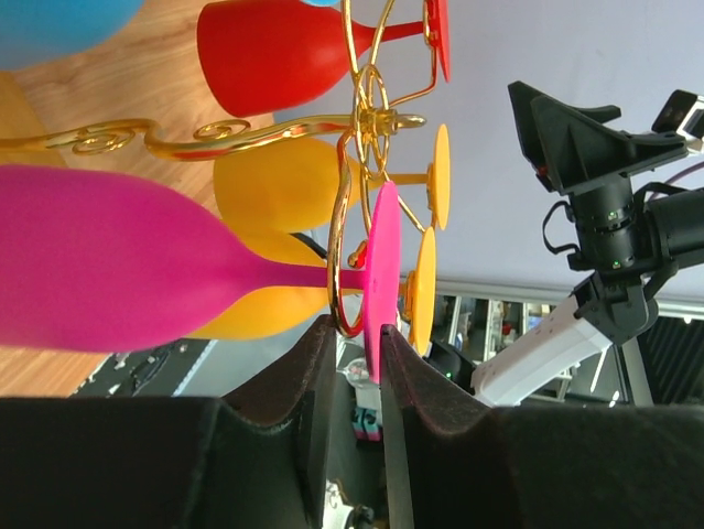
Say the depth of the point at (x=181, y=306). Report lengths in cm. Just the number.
15.2
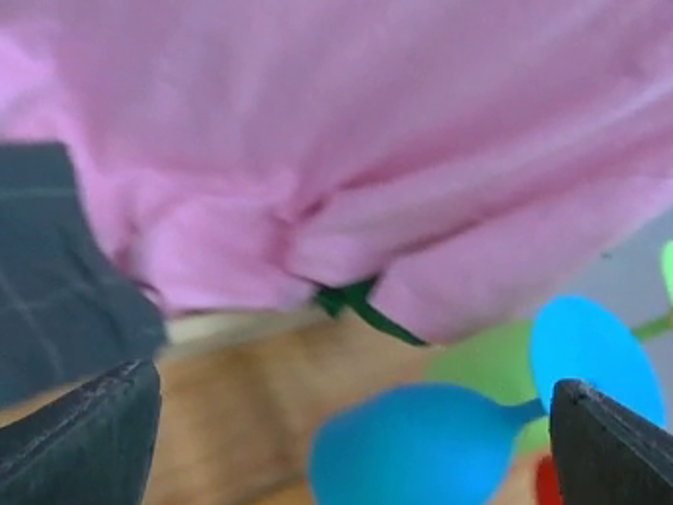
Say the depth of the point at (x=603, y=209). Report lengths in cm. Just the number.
44.2
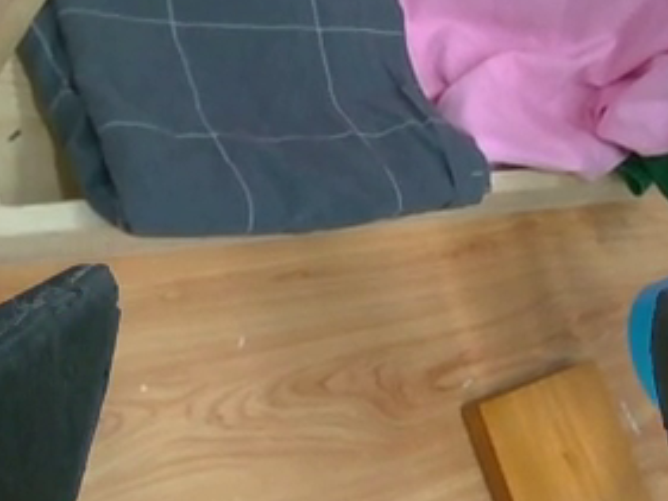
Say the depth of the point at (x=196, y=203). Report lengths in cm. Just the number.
45.9
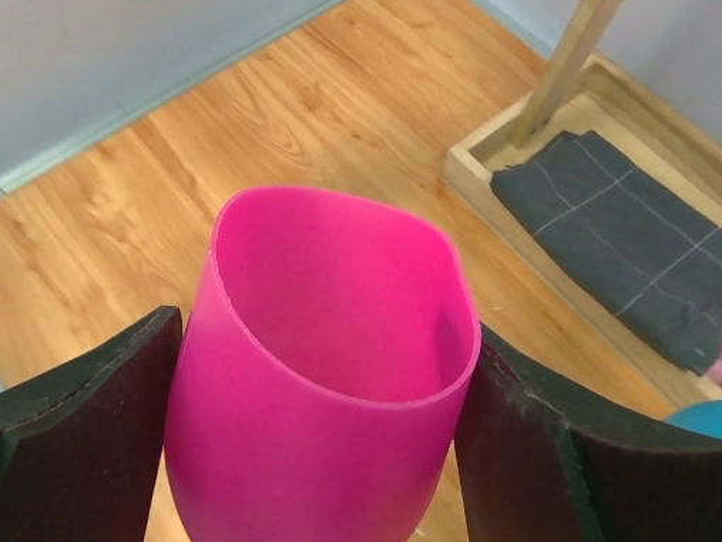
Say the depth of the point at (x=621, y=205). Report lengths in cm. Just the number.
57.2
